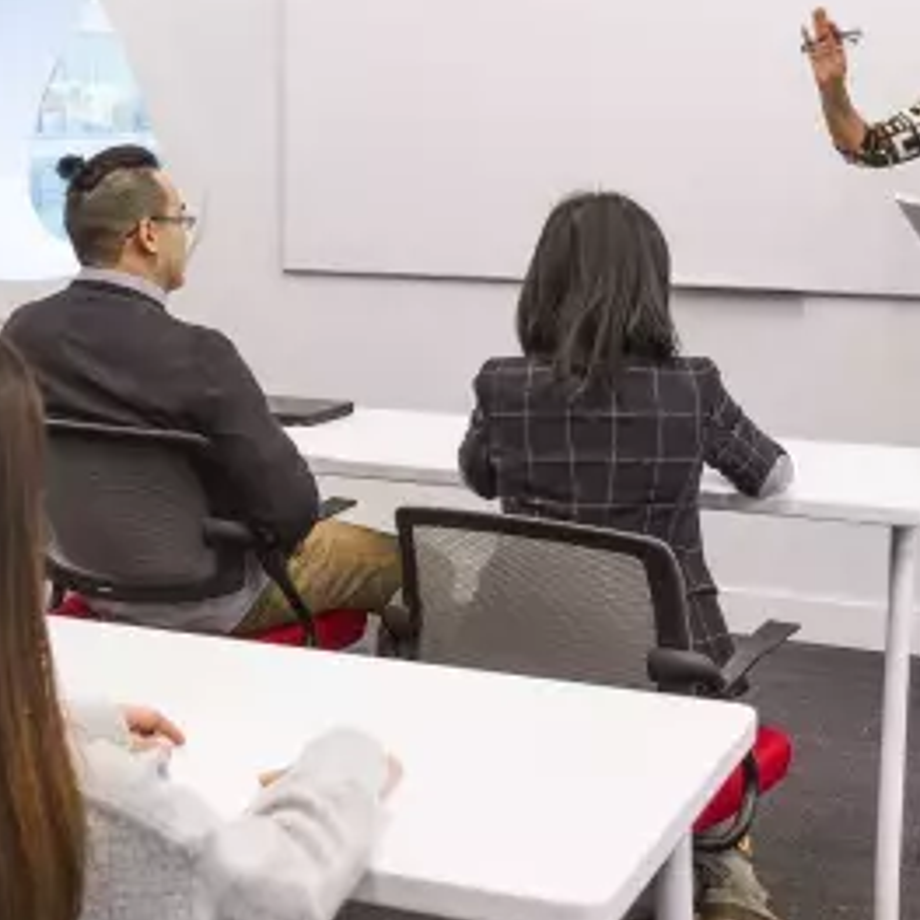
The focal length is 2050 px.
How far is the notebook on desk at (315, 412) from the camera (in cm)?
363.2
